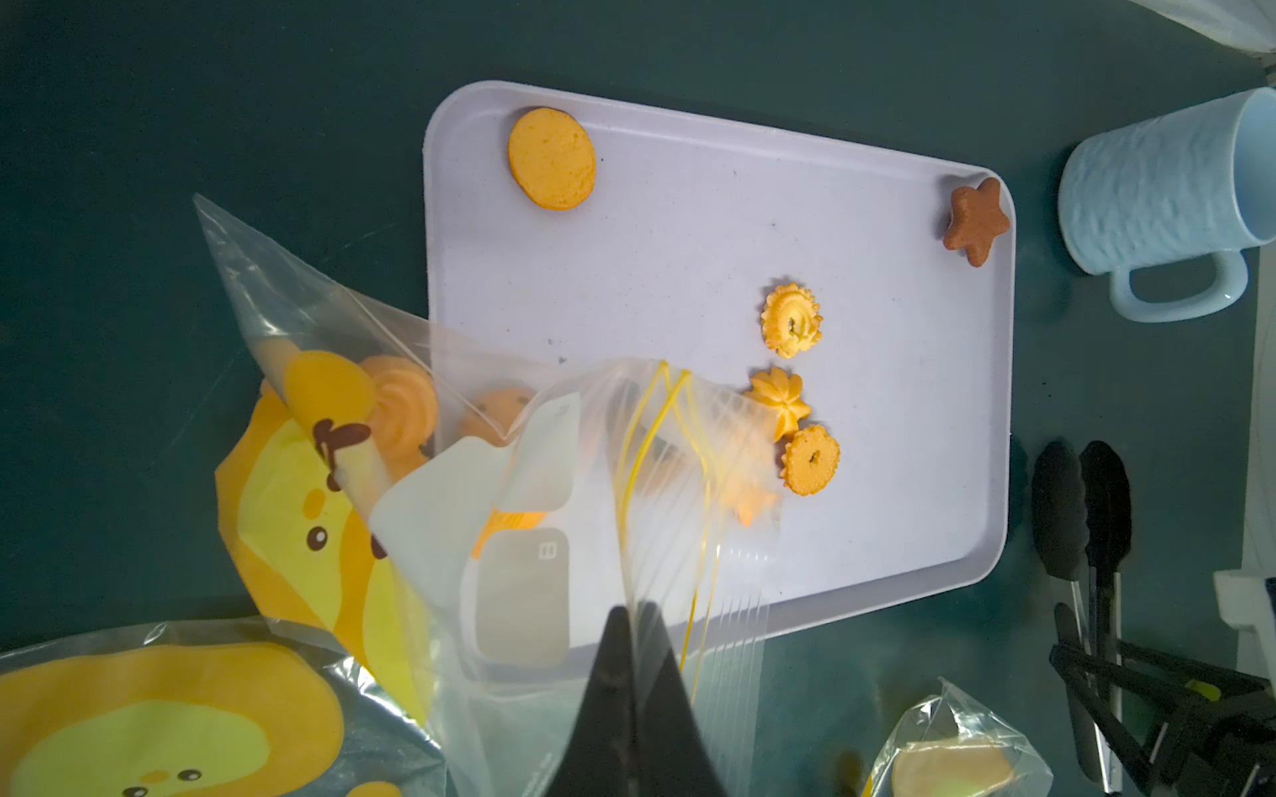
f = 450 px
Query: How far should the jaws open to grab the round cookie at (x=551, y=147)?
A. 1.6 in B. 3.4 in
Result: A. 1.6 in
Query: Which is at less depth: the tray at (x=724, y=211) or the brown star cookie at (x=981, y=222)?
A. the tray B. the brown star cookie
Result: A. the tray
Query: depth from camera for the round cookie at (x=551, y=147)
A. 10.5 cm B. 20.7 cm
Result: B. 20.7 cm
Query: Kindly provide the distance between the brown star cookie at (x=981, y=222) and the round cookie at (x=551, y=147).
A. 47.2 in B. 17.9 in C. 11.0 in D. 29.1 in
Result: C. 11.0 in
